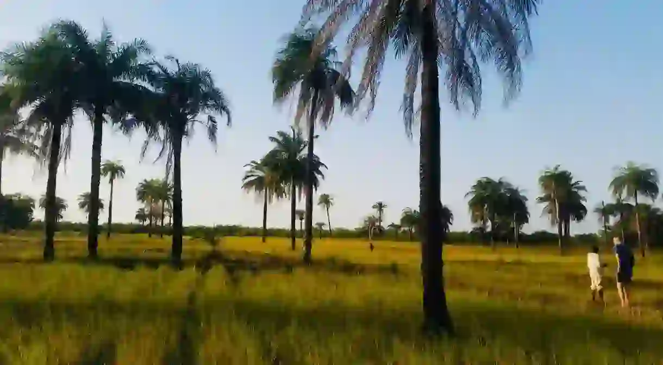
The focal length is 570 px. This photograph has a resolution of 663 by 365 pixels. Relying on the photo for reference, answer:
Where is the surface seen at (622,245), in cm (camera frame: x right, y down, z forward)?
(755, 162, 1467)

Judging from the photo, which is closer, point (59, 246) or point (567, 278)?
point (567, 278)

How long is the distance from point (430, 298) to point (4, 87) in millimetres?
21973

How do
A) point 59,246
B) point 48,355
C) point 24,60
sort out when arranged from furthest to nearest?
point 59,246 > point 24,60 > point 48,355

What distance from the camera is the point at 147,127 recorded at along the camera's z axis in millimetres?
27266

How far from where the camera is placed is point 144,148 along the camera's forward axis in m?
27.6

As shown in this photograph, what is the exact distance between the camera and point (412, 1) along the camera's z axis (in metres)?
10.9

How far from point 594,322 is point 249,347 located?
7093mm

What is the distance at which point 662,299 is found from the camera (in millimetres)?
16438

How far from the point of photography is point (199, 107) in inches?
1114

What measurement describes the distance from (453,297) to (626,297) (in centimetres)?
424

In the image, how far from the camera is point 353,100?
12.1m

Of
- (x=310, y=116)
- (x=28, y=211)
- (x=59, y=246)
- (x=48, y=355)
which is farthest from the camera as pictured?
(x=28, y=211)

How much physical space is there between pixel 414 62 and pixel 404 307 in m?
5.28

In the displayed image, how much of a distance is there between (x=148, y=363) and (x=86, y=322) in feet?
10.2

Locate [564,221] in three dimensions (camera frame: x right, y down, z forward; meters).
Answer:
(32.81, 5.51, 79.69)

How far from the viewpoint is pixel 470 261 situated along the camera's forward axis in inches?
1507

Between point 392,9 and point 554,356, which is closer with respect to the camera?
point 554,356

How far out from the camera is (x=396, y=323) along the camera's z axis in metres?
10.3

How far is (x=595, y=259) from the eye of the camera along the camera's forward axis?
14961 mm

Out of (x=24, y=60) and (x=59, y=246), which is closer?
(x=24, y=60)

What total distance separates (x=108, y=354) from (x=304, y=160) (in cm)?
4117

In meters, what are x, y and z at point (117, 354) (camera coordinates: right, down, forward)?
(-2.65, 2.13, 7.01)
